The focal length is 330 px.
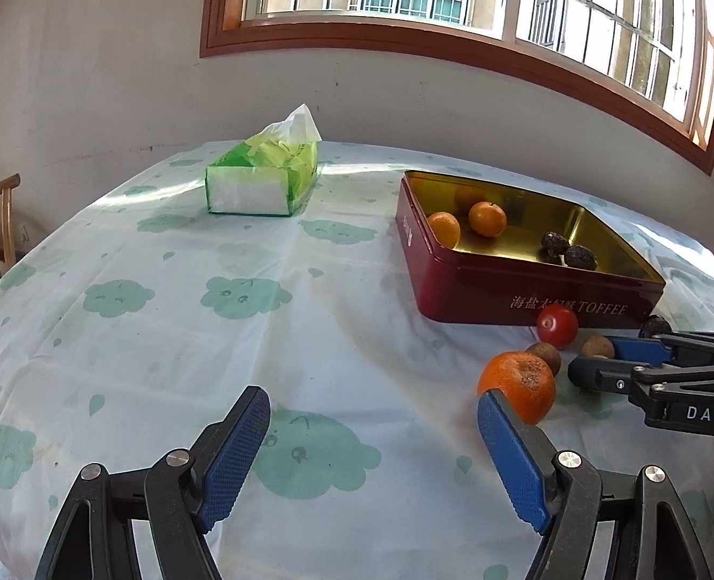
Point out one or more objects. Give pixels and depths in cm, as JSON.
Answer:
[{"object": "red toffee tin", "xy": [532, 299], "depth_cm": 20.1}, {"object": "red tomato", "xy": [557, 326], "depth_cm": 18.6}, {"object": "green tissue box", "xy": [264, 176], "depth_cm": 29.9}, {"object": "tablecloth", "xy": [157, 315], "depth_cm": 19.1}]

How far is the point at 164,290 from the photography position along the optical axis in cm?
21.1

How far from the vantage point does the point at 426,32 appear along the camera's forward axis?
551mm

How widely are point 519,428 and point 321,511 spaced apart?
0.083 m

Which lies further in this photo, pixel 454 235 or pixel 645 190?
pixel 645 190

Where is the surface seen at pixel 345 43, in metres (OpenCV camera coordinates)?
(-0.033, -0.553, 0.590)

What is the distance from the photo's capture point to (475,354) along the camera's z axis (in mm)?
189

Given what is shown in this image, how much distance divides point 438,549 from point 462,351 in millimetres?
118

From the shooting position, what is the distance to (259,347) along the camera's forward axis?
17.8cm

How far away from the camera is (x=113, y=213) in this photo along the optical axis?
12.53 inches

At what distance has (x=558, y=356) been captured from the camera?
16.5 centimetres

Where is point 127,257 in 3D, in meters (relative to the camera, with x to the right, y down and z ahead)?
(-0.207, -0.032, 0.244)

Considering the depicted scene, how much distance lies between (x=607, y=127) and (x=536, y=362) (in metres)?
0.833

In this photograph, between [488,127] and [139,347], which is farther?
[488,127]

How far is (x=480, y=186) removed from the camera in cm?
33.3

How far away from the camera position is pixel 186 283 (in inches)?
8.69

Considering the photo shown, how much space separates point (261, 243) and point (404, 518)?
233mm

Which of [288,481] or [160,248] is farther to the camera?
[160,248]
